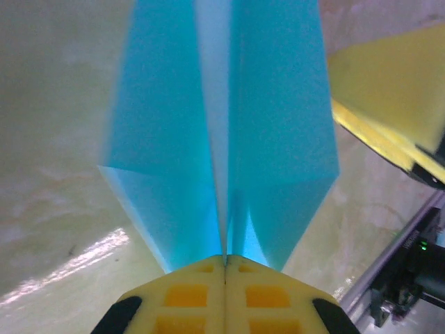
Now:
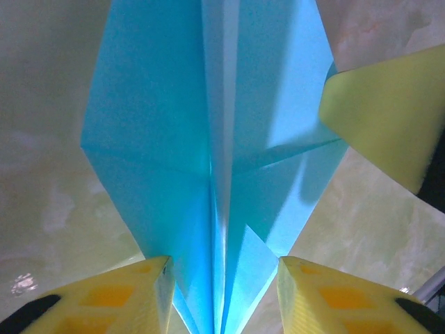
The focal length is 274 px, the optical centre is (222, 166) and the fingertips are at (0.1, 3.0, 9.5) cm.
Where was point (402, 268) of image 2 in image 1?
[336, 269]
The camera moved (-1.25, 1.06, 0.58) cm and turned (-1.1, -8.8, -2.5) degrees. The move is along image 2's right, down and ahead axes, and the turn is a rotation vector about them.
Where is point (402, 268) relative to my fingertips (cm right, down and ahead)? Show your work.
Match in image 1: (336, 269)
Lens distortion: small
With the camera's turn undone = (336, 269) rotated by (1.1, 8.8, 2.5) degrees = (383, 277)
Parallax in x = 383 - 402 = -19 px
Pixels from centre = 383 - 222 = 161 px
Depth = (focal length × move right - pixels from centre × move ahead) / parallax = (274 × (-1.25) - 161 × 0.58) / (-19) = (-342.5 - 93.38) / (-19) = -435.88 / (-19) = 22.9 cm
Right of the camera ≈ 15.2 cm
Down from the camera ≈ 8.6 cm
Offset = (right, down, depth) - fingertips = (15.2, 8.6, 22.9) - (0.1, 3.0, 9.5) = (15.1, 5.6, 13.4) cm
Would closing now pinch that exact spot? no
